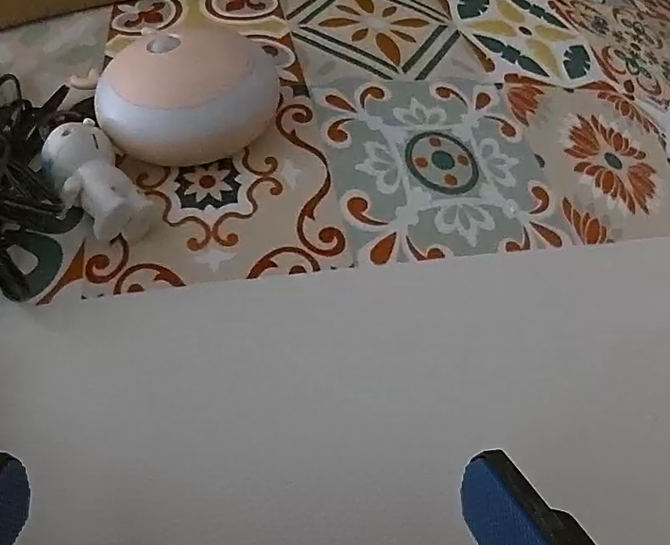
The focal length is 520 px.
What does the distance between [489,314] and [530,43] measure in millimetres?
174

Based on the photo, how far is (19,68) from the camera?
8.42 inches

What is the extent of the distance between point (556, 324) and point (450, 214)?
5.4 cm

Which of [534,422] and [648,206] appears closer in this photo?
[534,422]

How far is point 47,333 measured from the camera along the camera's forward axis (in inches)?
5.82

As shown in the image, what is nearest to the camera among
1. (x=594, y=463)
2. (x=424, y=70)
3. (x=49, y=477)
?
(x=49, y=477)

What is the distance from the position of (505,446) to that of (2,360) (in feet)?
0.527

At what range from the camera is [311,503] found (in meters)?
0.133

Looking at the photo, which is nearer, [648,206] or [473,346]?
[473,346]

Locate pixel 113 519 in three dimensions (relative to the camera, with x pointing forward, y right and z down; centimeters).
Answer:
(12.3, -5.9, 6.8)

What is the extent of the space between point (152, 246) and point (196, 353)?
0.139 feet

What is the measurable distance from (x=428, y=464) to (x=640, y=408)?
83 mm

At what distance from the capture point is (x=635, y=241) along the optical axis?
0.192 metres

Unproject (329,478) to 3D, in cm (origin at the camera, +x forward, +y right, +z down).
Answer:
(13.7, 0.0, 5.6)

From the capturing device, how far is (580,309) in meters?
0.173

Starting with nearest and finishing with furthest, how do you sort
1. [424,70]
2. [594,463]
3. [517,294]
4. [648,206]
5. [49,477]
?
[49,477] < [594,463] < [517,294] < [648,206] < [424,70]

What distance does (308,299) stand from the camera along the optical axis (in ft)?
0.536

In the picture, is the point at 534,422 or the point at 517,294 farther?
the point at 517,294

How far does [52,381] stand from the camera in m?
0.140

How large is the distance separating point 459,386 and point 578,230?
0.282 feet

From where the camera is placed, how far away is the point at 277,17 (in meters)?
0.242

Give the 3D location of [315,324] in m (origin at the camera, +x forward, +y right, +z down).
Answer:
(0.160, -0.006, 0.016)

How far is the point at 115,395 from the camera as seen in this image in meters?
0.141
